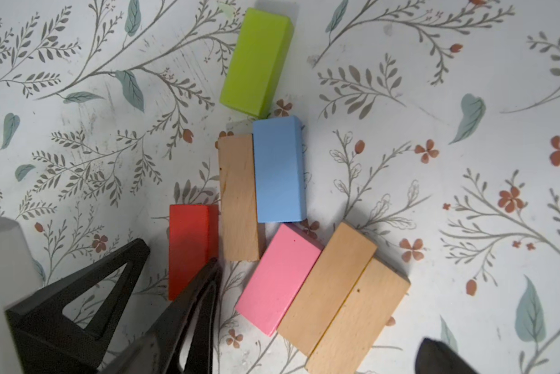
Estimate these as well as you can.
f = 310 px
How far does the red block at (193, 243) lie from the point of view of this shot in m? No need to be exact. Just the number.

0.20

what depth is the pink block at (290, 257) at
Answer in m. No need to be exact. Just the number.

0.18

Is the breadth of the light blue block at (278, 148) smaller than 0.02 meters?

no

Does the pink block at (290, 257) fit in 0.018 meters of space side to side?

no

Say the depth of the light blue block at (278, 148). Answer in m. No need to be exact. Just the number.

0.19

